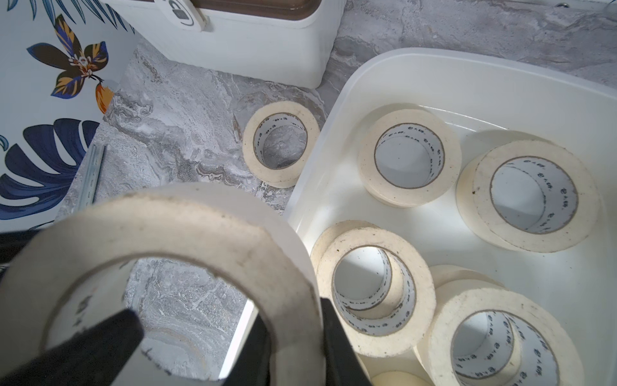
Q1. Compare the depth of the point at (x=518, y=297) and the point at (x=540, y=155); which is closer to the camera?
A1. the point at (x=518, y=297)

Q2. Between the point at (x=518, y=176) and the point at (x=305, y=194), what's the distance?
A2. around 27.9 cm

Q3. does the point at (x=518, y=176) sit closer to the lens than the point at (x=60, y=76) does
Reply YES or NO.
A3. YES

Q4. Check which of the point at (x=215, y=115) and the point at (x=305, y=194) is farther from the camera.
A4. the point at (x=215, y=115)

